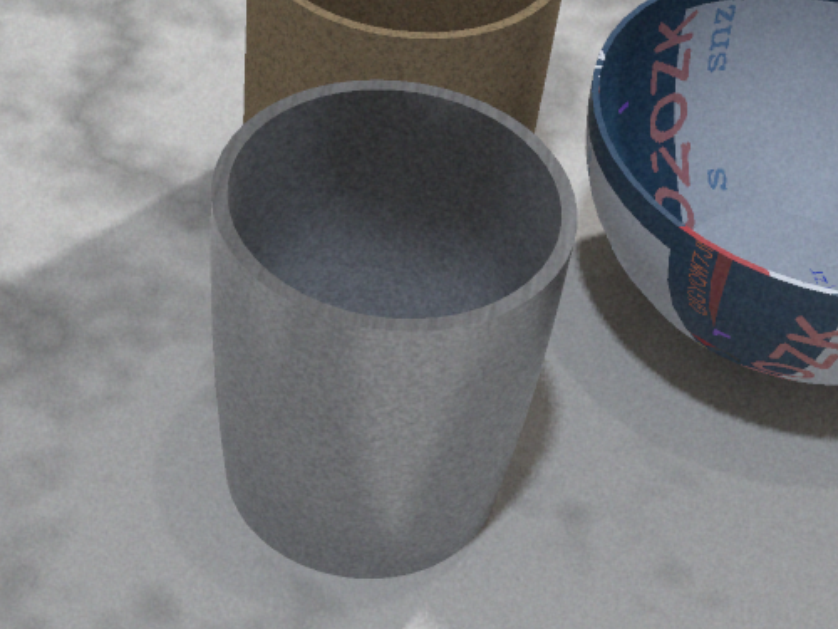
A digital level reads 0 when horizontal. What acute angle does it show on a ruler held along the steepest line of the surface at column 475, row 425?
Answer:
88°
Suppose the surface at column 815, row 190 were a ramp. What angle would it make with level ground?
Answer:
40°
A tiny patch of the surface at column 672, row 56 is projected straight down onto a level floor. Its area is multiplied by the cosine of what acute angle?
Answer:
75°
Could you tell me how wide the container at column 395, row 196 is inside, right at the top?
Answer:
5.0 centimeters
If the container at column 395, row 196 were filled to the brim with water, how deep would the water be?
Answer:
6.0 centimeters
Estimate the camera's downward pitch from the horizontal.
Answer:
46°
